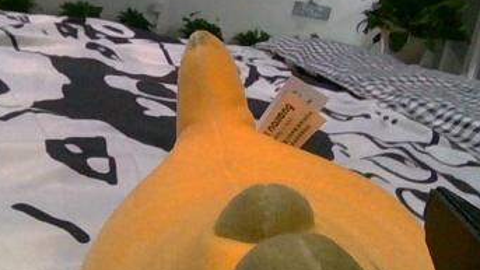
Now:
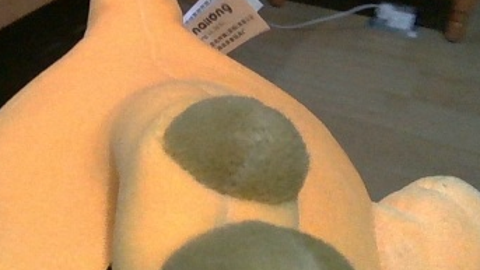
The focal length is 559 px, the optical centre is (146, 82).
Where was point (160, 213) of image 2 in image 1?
moved
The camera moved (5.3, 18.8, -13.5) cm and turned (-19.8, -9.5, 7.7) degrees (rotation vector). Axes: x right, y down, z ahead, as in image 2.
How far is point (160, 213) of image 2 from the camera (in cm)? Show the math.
Match in image 1: it moved, so can't triangulate
Estimated depth ≈ 7.3 cm
